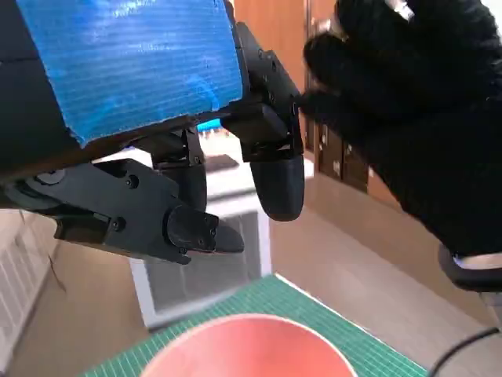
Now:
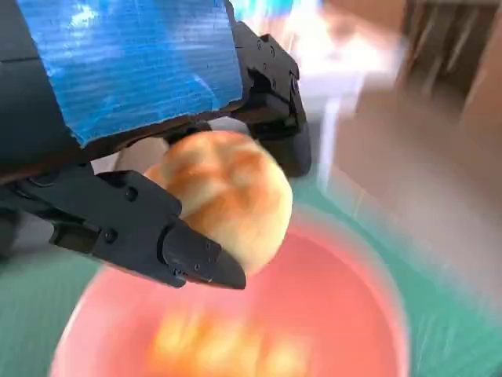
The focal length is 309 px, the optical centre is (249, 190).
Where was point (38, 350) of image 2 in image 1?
out of view
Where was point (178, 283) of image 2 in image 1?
on the gripper
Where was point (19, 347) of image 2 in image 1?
out of view
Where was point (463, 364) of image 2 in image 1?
out of view
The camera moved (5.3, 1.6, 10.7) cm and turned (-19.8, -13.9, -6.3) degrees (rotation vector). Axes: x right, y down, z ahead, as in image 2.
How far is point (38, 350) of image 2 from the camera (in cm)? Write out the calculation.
Same point in image 1: out of view, so can't triangulate
Depth ≈ 25.8 cm
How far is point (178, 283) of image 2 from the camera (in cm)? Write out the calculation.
Same point in image 1: it moves with the camera, so can't triangulate
Depth ≈ 9.4 cm
